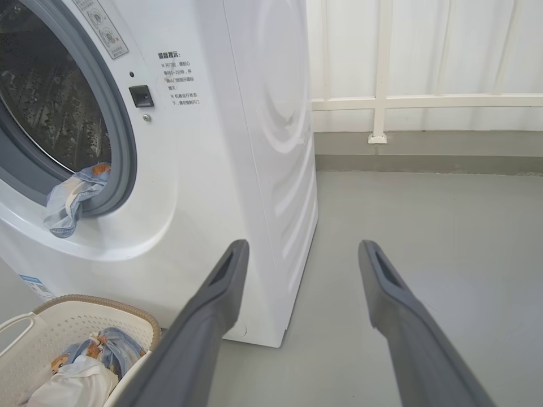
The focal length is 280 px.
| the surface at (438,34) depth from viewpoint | 85 centimeters. |
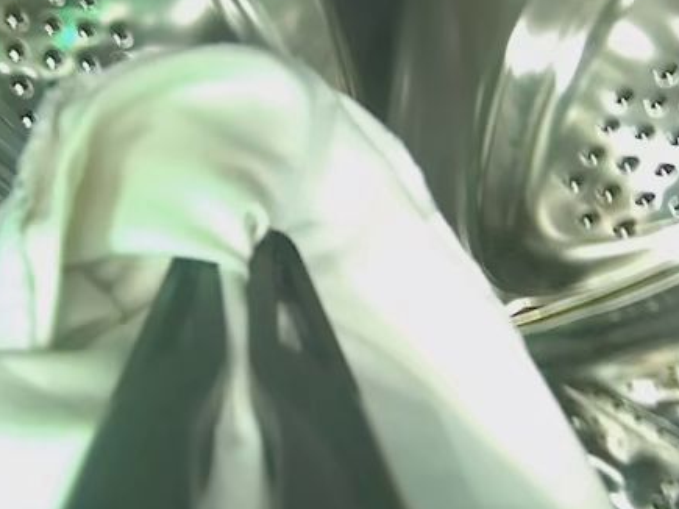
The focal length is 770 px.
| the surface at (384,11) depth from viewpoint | 27 centimeters. |
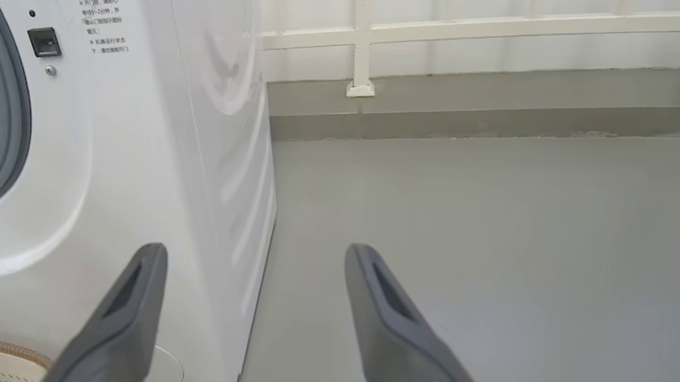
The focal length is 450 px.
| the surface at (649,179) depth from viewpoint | 98 centimeters. |
